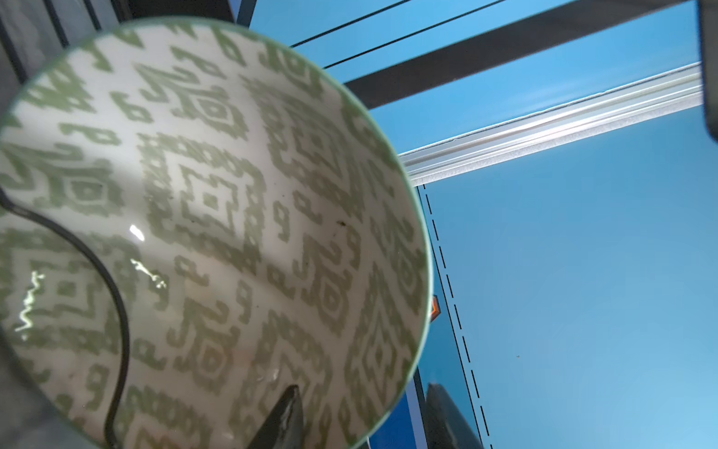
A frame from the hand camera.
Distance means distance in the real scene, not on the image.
Give me the direct distance from pixel (396, 305) to pixel (325, 28). Answer in a sentence.
distance from pixel (396, 305) to pixel (325, 28) is roughly 291 millimeters
Is pixel (301, 208) further back in the scene than pixel (395, 325)?
Yes
what is distance of pixel (547, 314) to the camera
Answer in a sentence.
The distance from the camera to pixel (547, 314) is 442 millimeters.
In this image, which is closer: pixel (396, 305) or pixel (325, 28)? Answer in a sentence.
Measured from the camera, the closer of pixel (396, 305) and pixel (325, 28) is pixel (396, 305).
Is pixel (146, 387) more distant from the camera than 60 millimeters?
Yes
Using depth, how far is pixel (547, 314) from pixel (395, 325)? Answer in a sentence.
The distance separating pixel (547, 314) and pixel (395, 325) is roughly 454 millimeters.
